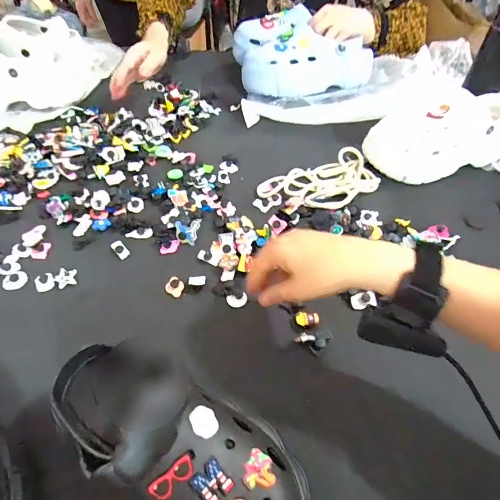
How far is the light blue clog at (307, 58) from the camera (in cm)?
69.7
